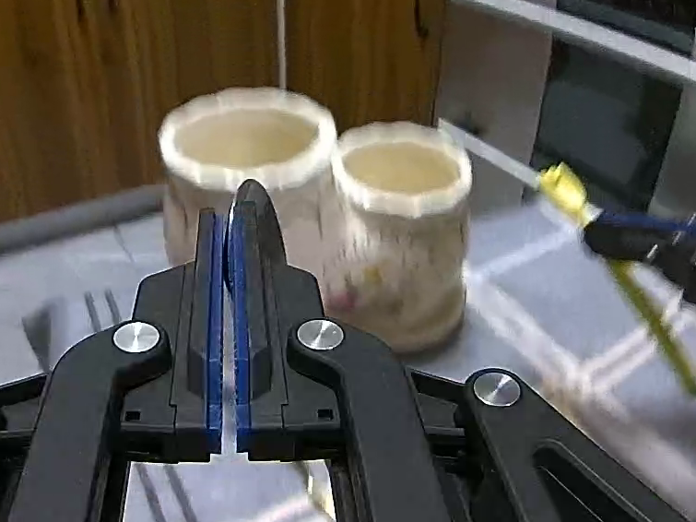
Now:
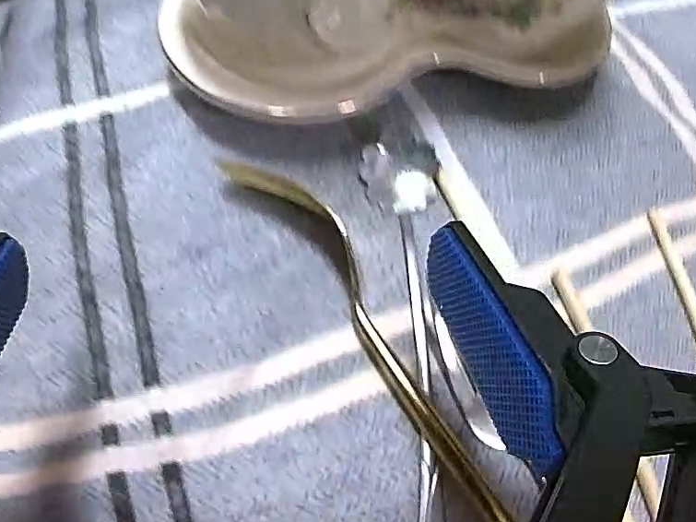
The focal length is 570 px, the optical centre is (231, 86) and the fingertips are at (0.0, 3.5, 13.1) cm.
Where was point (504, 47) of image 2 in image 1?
[388, 329]
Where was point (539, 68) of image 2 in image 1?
[415, 334]
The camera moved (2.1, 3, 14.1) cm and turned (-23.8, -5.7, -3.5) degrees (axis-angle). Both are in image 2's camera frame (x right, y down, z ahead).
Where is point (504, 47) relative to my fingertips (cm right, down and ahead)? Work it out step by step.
Same point in image 1: (388, 329)
Lens distortion: too large to triangulate
Estimated depth ~ 18.8 cm
Right of the camera ~ 9.9 cm
Down from the camera ~ -1.4 cm
Offset = (right, down, depth) - fingertips = (9.9, -1.4, 18.8) - (0.0, 3.5, 13.1) = (9.9, -4.9, 5.7) cm
Between the fingers? no
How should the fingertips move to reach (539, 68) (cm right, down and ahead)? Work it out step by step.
Same point in image 1: (415, 334)
Lens distortion: too large to triangulate
Estimated depth ~ 18.8 cm
Right of the camera ~ 11.4 cm
Down from the camera ~ -0.6 cm
Offset = (right, down, depth) - fingertips = (11.4, -0.6, 18.8) - (0.0, 3.5, 13.1) = (11.4, -4.1, 5.7) cm
Between the fingers? no
